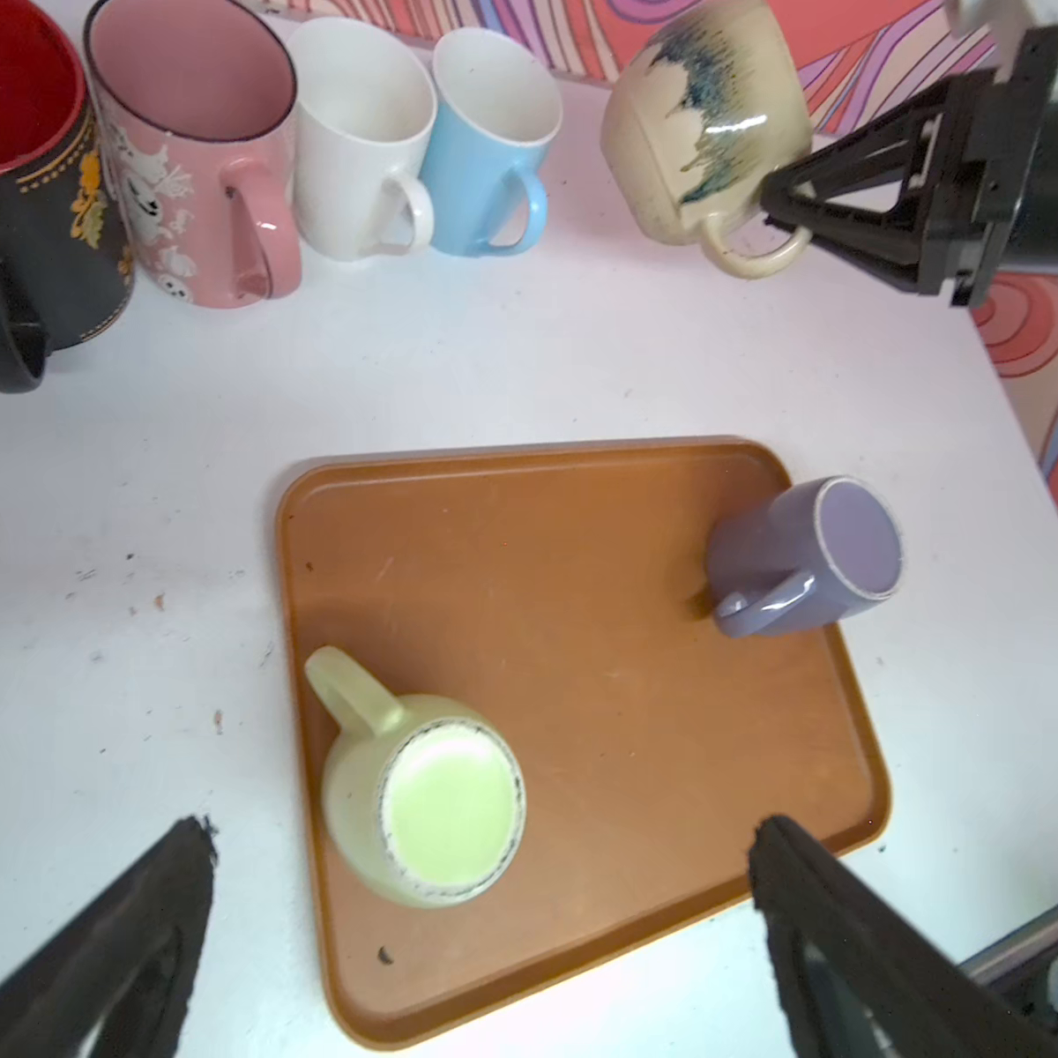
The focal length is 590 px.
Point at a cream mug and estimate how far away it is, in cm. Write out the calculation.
Position in the image: (704, 119)
Endpoints: (601, 139), (810, 139)
Apparent size = 810 - 601 = 209 px
Real size: about 10.0 cm
Distance = focal length * real size / apparent size = 590 * 10.0 / 209 = 28.2 cm
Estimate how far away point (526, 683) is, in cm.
34.7
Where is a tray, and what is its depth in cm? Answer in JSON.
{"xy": [499, 575], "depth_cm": 36.2}
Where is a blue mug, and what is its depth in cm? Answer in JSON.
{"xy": [517, 85], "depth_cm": 37.1}
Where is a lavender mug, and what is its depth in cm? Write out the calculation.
Position in the image: (805, 560)
Endpoints: (787, 490), (818, 626)
Apparent size = sqrt((818 - 787)^2 + (626 - 490)^2) = 139 px
Real size: about 8.1 cm
Distance = focal length * real size / apparent size = 590 * 8.1 / 139 = 34.4 cm
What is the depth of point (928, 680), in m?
0.459
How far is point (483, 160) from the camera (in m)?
0.349
